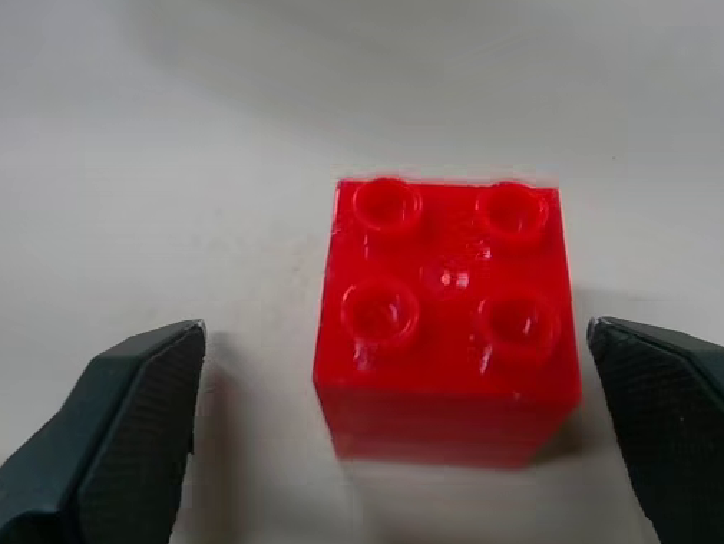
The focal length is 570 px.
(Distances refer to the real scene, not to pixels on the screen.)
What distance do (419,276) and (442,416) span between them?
0.020m

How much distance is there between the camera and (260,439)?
9.9 centimetres

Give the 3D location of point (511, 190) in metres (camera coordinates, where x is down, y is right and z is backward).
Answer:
(-0.012, 0.022, -0.085)

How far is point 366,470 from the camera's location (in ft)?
0.317

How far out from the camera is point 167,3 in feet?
0.527

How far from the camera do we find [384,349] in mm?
73

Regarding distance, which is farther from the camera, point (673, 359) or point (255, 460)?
point (255, 460)

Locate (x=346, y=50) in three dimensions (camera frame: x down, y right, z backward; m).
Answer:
(-0.058, -0.004, -0.149)

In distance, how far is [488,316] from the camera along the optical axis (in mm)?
75

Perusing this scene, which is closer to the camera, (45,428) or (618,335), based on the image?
(45,428)

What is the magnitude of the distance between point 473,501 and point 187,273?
0.071 m

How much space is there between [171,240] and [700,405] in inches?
3.94

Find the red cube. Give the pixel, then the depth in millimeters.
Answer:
(446, 343), 76 millimeters

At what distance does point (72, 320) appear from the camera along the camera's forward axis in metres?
0.112

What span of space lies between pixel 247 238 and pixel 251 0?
0.265 ft

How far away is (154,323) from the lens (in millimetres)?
111

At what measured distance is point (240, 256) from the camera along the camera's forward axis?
4.67 inches

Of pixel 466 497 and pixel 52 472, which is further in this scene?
pixel 466 497
